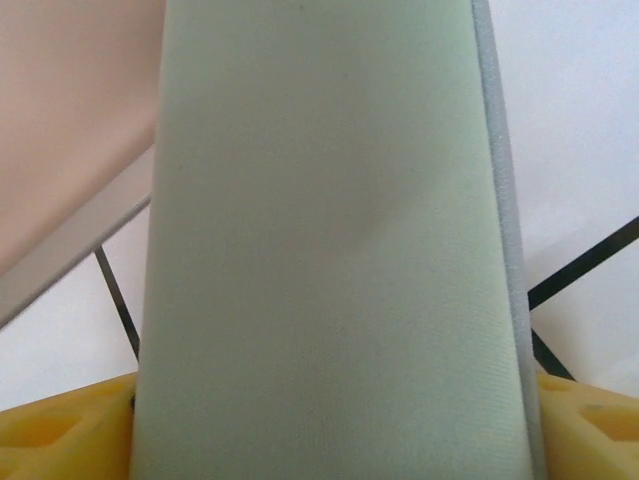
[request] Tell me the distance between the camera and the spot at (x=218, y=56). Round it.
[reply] 8 cm.
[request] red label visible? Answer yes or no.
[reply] No.
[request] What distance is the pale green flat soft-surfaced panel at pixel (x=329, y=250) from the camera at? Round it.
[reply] 7 cm.
